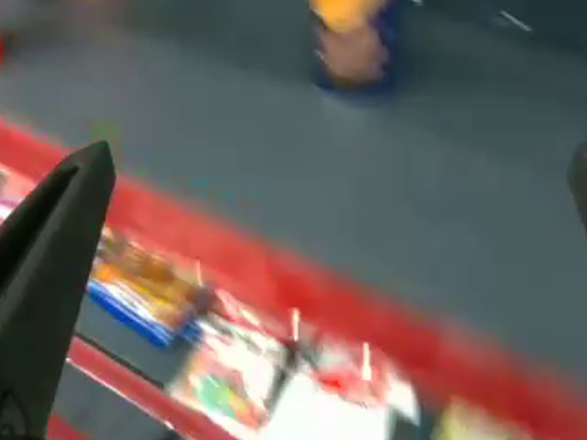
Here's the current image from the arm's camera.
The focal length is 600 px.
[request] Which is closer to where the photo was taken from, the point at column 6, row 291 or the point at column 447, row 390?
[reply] The point at column 6, row 291
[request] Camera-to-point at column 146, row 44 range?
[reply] About 49.5 centimetres
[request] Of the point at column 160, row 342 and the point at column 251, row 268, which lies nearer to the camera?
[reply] The point at column 251, row 268
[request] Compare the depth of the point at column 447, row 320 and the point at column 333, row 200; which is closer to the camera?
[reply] The point at column 447, row 320
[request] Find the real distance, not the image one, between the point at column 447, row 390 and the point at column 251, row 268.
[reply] About 12.8 centimetres
